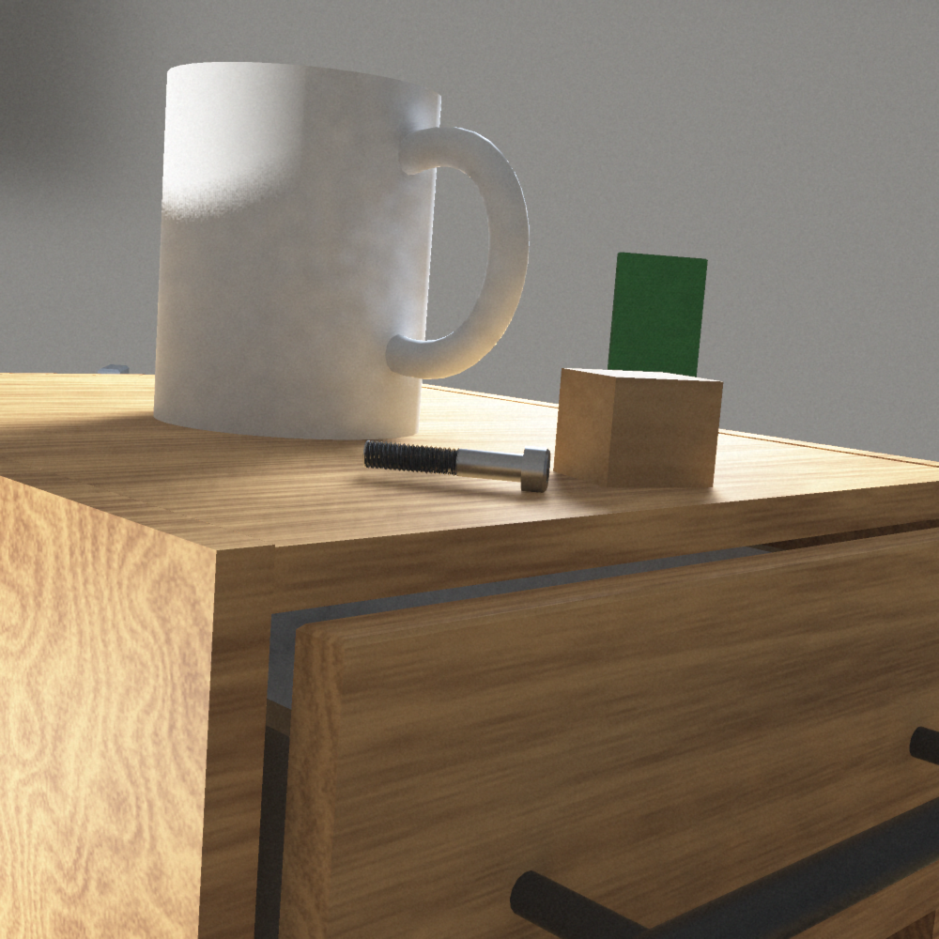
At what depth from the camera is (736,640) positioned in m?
0.263

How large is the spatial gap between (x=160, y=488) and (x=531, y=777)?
0.278 ft

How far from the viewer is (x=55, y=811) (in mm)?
227

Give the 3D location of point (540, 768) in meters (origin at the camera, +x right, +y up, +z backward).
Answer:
(0.012, -0.052, -0.226)

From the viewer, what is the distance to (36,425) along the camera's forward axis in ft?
1.038

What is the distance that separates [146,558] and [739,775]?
13.7 centimetres

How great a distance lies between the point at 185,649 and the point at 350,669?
25mm

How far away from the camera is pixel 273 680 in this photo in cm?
50.4

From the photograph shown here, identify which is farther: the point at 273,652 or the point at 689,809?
the point at 273,652

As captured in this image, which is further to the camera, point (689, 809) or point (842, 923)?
point (842, 923)

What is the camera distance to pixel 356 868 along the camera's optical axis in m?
0.199

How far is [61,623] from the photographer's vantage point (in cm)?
22.2

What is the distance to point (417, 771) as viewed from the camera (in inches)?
8.09

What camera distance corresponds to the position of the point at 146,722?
0.666ft

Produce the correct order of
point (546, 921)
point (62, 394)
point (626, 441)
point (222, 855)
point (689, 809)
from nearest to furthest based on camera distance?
point (222, 855) < point (546, 921) < point (689, 809) < point (626, 441) < point (62, 394)

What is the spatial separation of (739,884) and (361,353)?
0.155 m

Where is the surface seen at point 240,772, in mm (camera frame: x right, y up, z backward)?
(-34, -45, -196)

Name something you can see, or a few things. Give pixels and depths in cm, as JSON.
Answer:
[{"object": "mug", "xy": [315, 251], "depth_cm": 32.3}]
